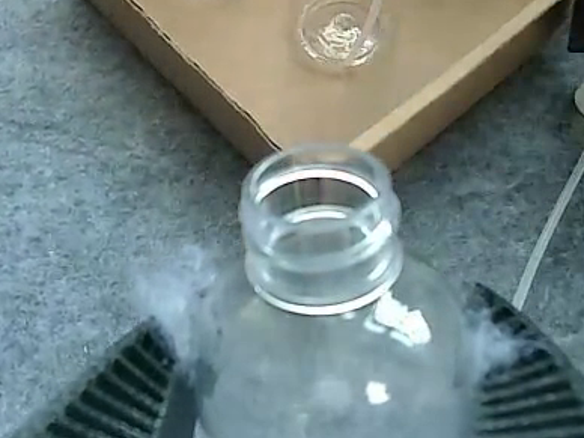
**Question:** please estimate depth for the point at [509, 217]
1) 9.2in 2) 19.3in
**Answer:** 1)

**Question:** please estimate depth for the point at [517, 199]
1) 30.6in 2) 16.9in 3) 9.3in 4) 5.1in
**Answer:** 3)

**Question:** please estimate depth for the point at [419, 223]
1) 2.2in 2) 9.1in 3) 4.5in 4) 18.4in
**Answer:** 2)

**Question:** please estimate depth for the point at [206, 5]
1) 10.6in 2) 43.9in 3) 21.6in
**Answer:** 1)

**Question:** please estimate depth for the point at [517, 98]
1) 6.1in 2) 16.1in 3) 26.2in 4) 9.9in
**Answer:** 4)

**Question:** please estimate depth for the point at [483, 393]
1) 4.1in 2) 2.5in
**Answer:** 1)

